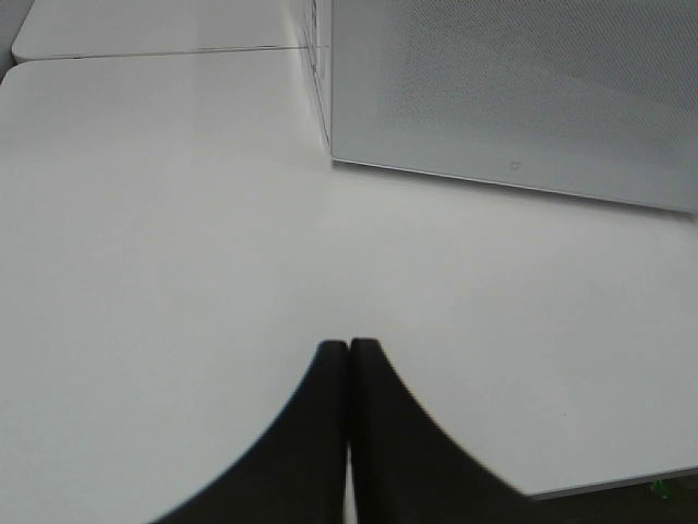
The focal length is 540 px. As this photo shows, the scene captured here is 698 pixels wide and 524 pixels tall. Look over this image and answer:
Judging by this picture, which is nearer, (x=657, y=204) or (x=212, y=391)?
(x=212, y=391)

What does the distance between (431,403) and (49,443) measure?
0.846 ft

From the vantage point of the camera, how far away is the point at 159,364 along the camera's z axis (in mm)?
399

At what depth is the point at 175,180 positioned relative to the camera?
52.9cm

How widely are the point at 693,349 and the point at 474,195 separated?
21.8 centimetres

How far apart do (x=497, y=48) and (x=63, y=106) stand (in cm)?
47.2

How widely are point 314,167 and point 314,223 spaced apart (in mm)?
77

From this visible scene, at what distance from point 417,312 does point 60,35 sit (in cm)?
59.3

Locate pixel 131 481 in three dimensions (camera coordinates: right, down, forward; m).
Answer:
(-0.137, 0.154, 0.344)

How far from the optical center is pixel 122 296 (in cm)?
43.8

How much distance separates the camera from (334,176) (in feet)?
1.769

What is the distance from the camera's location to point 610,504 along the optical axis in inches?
14.06

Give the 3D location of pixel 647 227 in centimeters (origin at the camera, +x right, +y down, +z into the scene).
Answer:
(27.7, -1.0, 50.2)

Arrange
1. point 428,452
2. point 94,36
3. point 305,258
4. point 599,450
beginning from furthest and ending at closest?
point 94,36, point 305,258, point 599,450, point 428,452

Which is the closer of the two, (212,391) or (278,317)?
(212,391)

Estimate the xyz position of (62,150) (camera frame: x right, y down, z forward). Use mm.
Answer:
(-290, -90, 555)

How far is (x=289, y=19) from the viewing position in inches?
29.32

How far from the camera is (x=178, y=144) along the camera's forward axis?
56.6cm

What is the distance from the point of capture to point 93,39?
69.5cm

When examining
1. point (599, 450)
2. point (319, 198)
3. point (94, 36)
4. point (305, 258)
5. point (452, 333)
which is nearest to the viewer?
point (599, 450)

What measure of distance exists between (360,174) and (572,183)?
19.8cm

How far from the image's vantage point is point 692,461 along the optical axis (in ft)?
1.189

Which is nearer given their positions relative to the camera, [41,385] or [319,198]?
[41,385]
